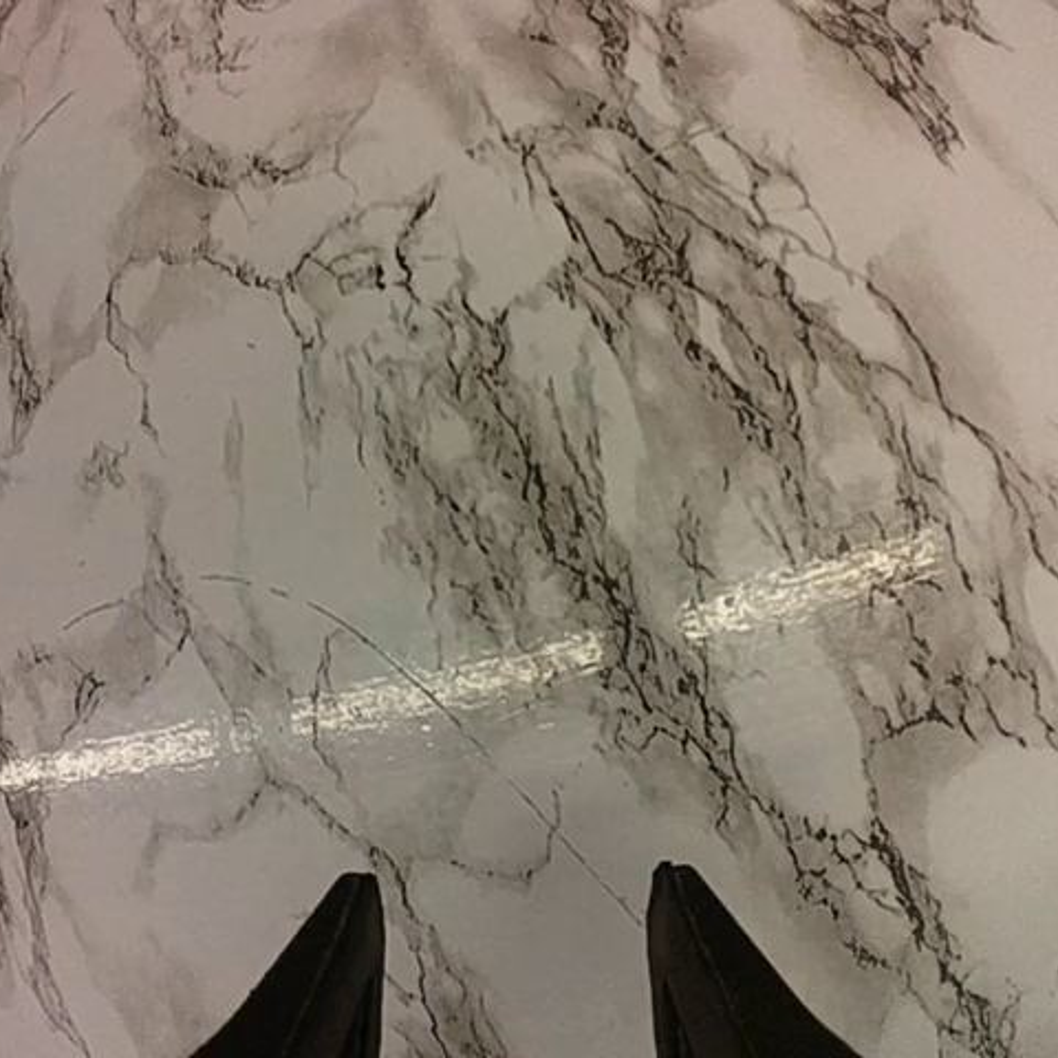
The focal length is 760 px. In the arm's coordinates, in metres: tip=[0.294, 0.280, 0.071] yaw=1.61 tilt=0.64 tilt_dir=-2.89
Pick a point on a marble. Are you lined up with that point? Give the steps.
Marble: at (492, 452)
Spot straight below the gripper: (560, 817)
Gap right in the image ≈ -0.014 m
Gap up in the image ≈ 0.079 m
Image right, in the arm's axes = (cos(yaw), sin(yaw)) = (cos(1.61), sin(1.61)) = (-0.039, 0.999)
Image up, in the arm's axes = (-sin(yaw), cos(yaw)) = (-0.999, -0.039)
Move = gap right × image right + gap up × image up = -0.014 × (-0.039, 0.999) + 0.079 × (-0.999, -0.039) = (-0.078, -0.017) m
Target = tip + move = (0.294, 0.280) + (-0.078, -0.017) = (0.216, 0.263) m
Length of the move = √((-0.078)² + (-0.017)²) = 0.080 m
Lined up (within 0.02 m)? 0.080 ≥ 0.02, so no
